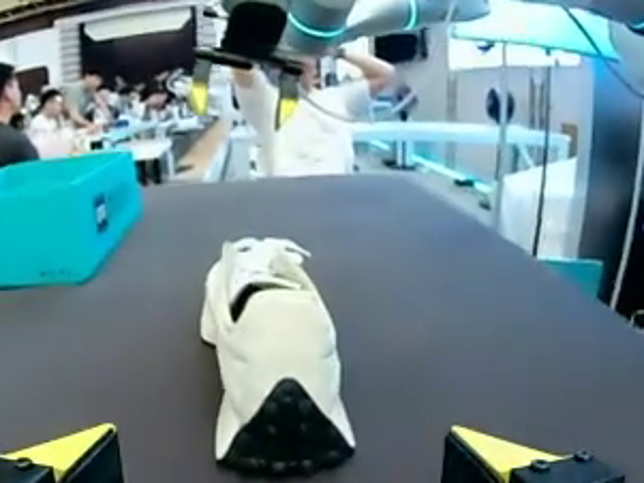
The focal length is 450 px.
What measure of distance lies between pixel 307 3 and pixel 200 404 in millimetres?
560

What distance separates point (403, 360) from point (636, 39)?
0.67 metres

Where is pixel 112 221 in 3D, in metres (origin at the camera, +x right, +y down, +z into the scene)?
(-0.339, -0.036, 0.681)

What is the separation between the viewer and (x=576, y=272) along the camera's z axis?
1334 mm

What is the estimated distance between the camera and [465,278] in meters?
0.57

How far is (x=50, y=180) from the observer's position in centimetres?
83.1

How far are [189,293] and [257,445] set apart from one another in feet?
1.00

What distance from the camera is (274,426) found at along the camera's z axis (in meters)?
0.24

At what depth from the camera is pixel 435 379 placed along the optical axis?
14.33 inches

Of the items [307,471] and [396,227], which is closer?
[307,471]

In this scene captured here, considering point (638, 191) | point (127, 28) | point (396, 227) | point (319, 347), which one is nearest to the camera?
point (319, 347)

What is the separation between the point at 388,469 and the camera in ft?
0.88

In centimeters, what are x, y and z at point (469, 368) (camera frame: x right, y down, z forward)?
(13.3, 11.1, 37.7)

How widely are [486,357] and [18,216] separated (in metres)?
0.59

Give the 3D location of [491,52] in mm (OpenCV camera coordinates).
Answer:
(1711, -1891, 4031)

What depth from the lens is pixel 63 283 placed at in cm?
54.9

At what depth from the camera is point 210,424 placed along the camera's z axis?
0.31 meters

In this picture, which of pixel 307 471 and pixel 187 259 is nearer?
pixel 307 471

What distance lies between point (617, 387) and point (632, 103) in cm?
186.9

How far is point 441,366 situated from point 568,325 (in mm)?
176

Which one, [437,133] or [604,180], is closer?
[604,180]

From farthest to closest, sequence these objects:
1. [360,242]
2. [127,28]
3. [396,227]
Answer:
[127,28] → [396,227] → [360,242]

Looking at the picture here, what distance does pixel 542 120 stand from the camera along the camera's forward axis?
3.43m
